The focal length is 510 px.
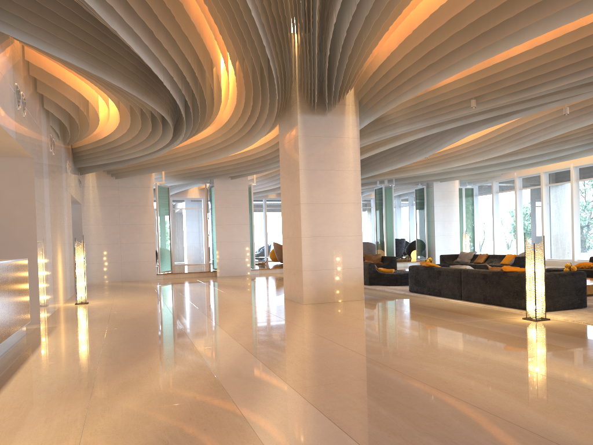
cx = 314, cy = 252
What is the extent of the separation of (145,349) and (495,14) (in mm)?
5667

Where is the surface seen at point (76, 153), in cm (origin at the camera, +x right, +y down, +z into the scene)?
(-662, -276, 1432)

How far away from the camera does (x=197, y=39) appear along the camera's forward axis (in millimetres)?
7178

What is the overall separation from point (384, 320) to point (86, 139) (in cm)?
1013

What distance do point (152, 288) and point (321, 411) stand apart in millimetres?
11585

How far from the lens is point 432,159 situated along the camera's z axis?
1730cm

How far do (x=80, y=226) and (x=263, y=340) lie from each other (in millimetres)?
12828

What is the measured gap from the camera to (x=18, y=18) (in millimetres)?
5603

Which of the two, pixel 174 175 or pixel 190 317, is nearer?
pixel 190 317

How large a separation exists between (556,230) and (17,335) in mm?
17834

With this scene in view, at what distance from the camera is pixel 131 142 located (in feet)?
42.0

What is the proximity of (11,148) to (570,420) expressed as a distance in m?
7.50

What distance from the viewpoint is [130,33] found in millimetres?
5964

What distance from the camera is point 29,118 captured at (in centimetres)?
776

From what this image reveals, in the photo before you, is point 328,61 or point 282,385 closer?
point 282,385

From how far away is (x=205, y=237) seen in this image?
25.8m

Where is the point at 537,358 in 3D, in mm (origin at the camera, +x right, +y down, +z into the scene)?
(2089, 998, 4803)

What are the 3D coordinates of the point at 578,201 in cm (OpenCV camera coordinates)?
(926, -178, 1797)

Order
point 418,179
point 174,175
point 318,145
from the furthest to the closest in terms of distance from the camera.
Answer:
point 418,179
point 174,175
point 318,145

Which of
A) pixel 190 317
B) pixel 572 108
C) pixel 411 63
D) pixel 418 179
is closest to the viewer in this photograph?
pixel 411 63

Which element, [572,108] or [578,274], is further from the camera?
[572,108]

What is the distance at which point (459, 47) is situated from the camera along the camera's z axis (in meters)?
7.03

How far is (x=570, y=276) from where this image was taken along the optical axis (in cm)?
770
